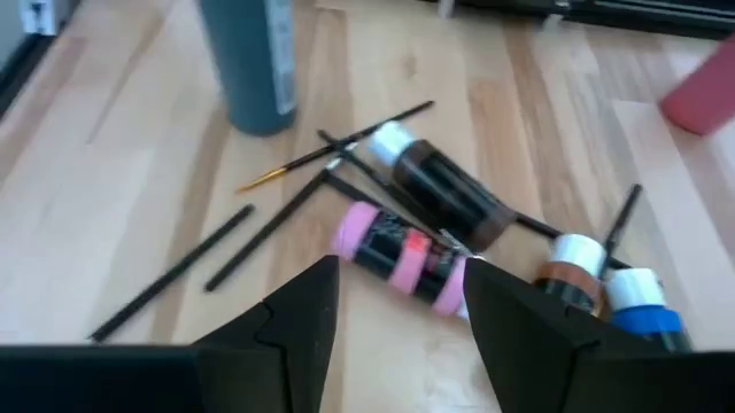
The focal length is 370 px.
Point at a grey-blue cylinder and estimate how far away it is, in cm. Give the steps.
Pixel: (248, 57)
Edge pixels: (217, 68), (294, 66)
Size in the image = √((294 - 217)² + (68 - 66)²) = 77 px
Real size ≈ 4.4 cm
Depth = focal length × real size / size in the image = 370 × 4.4 / 77 = 21.1 cm
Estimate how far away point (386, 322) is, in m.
0.209
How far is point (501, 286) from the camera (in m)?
0.083
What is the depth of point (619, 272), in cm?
21.5
